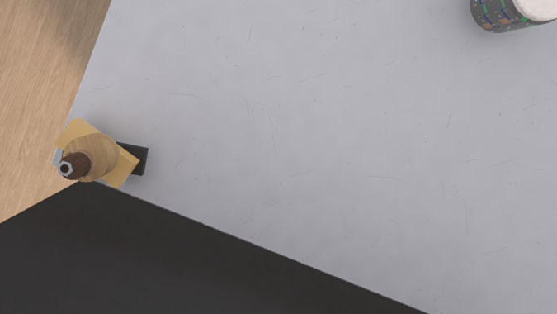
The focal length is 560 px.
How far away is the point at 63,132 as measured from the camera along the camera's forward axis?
738 mm

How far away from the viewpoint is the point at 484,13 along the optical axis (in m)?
0.748

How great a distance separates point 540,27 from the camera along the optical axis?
0.801m

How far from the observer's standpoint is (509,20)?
70.3cm

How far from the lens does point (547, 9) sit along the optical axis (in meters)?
0.660

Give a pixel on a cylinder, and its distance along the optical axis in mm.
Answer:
(78,164), 637 mm

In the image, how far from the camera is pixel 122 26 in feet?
2.550

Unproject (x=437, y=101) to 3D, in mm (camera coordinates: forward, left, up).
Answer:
(808, -230, 80)

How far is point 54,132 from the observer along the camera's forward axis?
1.515 m

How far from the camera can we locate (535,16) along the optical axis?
0.661m

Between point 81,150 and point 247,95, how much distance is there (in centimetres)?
24.5

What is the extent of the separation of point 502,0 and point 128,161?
51.8 cm

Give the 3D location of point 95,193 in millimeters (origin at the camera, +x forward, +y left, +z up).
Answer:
(1012, 334, -67)
